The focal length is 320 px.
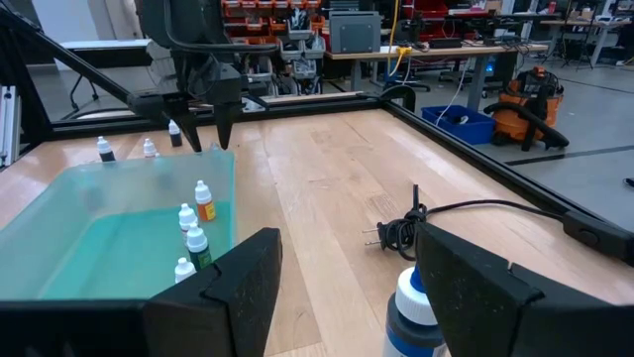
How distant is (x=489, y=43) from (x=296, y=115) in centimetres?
260.5

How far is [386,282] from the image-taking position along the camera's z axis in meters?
0.285

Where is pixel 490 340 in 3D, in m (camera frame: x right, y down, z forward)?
(0.036, 0.033, 0.067)

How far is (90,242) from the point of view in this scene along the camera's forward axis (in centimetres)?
35.9

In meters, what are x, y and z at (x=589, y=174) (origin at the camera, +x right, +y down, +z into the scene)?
(1.717, -0.039, 2.019)

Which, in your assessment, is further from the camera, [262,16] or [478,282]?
[262,16]

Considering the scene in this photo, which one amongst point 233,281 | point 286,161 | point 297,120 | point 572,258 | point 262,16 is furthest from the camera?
point 262,16

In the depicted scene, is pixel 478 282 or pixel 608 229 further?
pixel 608 229

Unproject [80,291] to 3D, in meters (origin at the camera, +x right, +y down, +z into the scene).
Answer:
(-0.223, 0.103, 0.297)

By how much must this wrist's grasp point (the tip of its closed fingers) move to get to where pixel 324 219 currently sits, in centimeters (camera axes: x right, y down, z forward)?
(-0.5, 2.7, 26.1)

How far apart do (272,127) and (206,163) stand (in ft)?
0.875

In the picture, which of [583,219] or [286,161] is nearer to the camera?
[583,219]

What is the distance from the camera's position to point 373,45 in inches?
87.29

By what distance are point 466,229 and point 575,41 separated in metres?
5.377

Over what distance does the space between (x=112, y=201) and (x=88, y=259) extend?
0.089m

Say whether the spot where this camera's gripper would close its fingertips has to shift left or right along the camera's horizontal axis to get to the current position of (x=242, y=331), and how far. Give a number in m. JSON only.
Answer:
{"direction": "left", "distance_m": 0.027}

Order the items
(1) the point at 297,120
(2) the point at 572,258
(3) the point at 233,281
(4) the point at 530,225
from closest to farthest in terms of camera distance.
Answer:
(3) the point at 233,281 < (2) the point at 572,258 < (4) the point at 530,225 < (1) the point at 297,120

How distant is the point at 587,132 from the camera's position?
262.0cm

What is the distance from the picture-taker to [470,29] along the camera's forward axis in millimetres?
3477

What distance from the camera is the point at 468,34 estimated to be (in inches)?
136.95

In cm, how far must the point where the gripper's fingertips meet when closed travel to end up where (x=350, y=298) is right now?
17.9

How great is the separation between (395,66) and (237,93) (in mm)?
2206

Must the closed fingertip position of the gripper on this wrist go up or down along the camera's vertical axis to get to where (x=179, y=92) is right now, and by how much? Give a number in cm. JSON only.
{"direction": "up", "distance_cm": 12.7}

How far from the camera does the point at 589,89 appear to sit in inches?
147.10

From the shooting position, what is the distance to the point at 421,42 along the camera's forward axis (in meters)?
2.606

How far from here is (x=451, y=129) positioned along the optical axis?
242.0 centimetres

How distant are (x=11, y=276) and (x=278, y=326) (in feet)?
0.775
